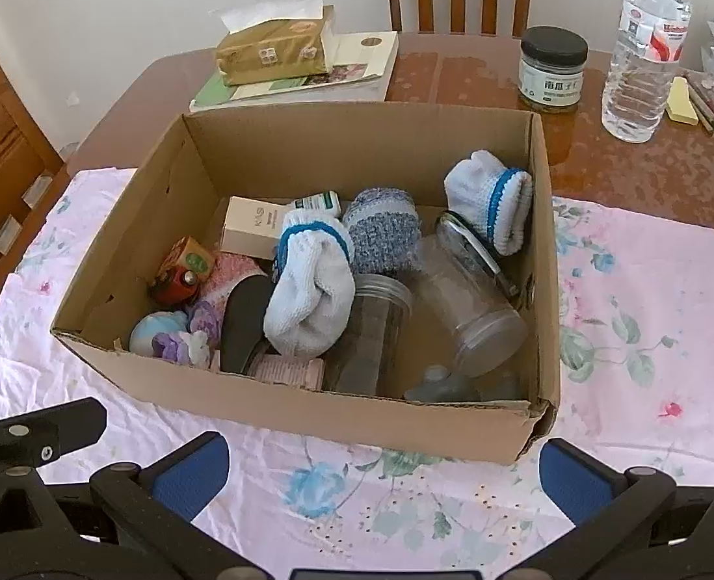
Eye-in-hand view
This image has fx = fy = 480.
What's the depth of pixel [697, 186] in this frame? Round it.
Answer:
39 centimeters
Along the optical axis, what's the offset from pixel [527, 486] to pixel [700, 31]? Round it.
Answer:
65 centimeters
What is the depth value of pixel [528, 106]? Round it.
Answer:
48 centimeters
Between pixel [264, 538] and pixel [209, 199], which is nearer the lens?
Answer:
pixel [264, 538]
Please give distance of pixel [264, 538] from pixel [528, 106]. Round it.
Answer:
48 centimeters
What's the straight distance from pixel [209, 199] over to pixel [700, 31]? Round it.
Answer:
130 centimeters
